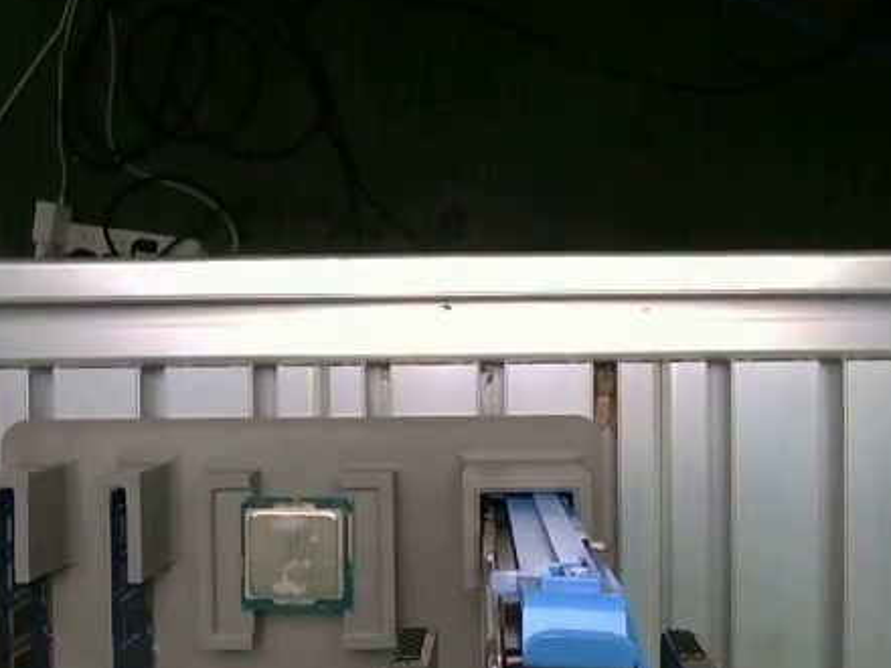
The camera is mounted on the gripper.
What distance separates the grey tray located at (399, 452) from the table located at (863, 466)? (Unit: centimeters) approx. 16.3 centimeters
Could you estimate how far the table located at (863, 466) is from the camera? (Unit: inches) approx. 11.1 inches
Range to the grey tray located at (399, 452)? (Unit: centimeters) approx. 27.2 centimeters
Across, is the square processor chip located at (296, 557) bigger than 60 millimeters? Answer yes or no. no
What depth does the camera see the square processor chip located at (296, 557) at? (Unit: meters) approx. 0.260 meters
